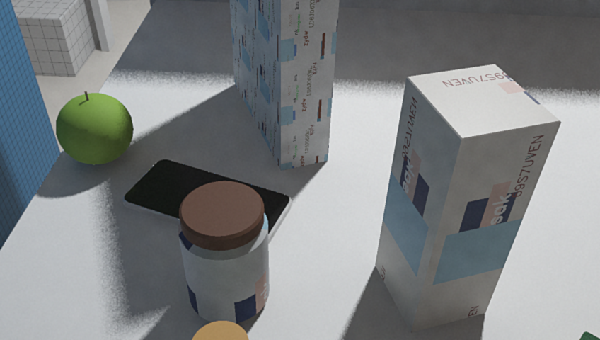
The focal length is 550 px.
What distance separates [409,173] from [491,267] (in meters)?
0.101

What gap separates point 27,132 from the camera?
1.055 meters

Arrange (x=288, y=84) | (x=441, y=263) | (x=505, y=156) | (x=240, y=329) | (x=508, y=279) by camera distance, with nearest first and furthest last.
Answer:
(x=240, y=329) < (x=505, y=156) < (x=441, y=263) < (x=508, y=279) < (x=288, y=84)

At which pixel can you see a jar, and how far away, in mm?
[225,251], 392 mm

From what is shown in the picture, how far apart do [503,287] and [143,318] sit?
31.0cm

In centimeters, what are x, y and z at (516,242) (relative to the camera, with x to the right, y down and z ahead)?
(20.7, 6.9, 52.4)

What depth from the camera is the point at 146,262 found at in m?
0.495

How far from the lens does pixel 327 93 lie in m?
0.555

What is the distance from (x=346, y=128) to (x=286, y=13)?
0.692 feet

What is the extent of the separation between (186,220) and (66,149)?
0.243 m

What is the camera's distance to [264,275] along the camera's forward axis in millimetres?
432

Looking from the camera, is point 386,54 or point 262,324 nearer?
point 262,324

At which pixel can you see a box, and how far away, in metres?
(458,190), 0.348 metres

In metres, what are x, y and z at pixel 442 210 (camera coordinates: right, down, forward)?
(0.093, 0.026, 0.356)

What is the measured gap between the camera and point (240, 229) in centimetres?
38.7

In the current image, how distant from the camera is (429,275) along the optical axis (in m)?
0.399

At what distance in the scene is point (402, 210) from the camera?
0.417m

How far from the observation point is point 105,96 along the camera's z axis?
0.579 m

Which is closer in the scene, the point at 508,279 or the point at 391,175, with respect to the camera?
the point at 391,175
